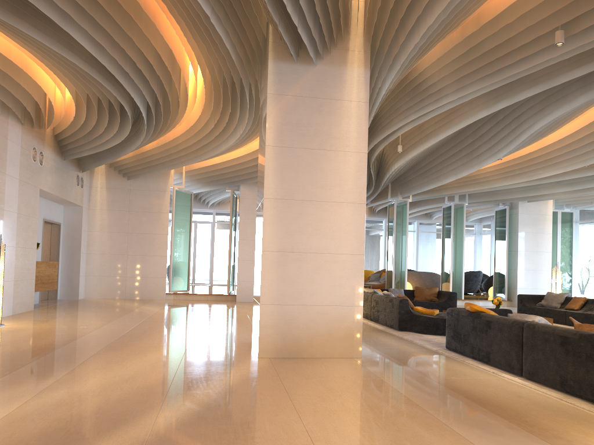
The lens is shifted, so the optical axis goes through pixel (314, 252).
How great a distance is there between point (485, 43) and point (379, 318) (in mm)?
5455

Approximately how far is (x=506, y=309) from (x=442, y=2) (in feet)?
13.6

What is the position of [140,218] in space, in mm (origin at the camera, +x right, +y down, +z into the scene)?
(-5191, -1012, 15283)

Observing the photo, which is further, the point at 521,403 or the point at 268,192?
the point at 268,192

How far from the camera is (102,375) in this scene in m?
4.83

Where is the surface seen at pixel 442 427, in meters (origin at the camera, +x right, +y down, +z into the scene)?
(0.88, 1.20, 3.53)

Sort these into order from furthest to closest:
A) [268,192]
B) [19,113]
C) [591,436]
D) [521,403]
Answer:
[19,113]
[268,192]
[521,403]
[591,436]

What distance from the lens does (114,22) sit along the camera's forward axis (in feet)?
19.6

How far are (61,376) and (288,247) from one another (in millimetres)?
2711

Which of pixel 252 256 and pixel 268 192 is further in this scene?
pixel 252 256

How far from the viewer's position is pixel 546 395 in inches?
180

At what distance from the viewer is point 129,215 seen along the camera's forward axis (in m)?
15.2

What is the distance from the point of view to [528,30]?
574 centimetres

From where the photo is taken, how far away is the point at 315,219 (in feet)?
20.2

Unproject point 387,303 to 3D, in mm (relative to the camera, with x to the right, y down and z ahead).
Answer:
(1357, 963, 9567)

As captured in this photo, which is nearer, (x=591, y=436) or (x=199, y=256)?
(x=591, y=436)

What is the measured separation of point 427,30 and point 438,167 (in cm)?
815

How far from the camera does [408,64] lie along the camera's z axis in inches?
258

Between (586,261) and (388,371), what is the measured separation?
49.1 feet

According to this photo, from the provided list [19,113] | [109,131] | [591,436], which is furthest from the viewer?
[109,131]

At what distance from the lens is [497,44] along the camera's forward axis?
6.00 meters

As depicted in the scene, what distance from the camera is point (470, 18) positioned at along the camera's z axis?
6128 mm

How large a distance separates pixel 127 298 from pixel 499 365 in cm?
1214
